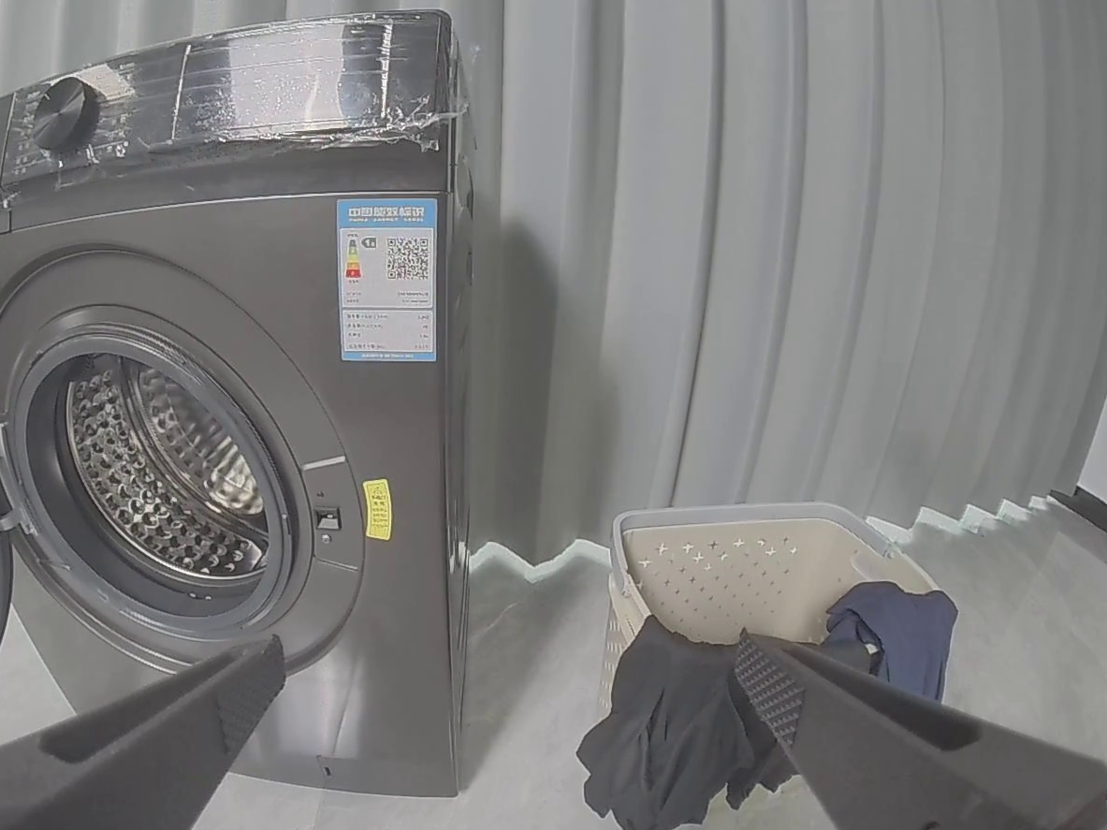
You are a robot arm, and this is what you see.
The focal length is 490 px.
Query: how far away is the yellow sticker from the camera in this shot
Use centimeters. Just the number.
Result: 37.2
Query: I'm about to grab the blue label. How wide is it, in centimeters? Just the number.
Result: 6.7
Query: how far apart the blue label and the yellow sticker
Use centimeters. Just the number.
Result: 17.2
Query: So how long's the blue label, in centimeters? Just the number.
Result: 11.0
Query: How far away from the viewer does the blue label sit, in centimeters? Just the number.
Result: 31.7
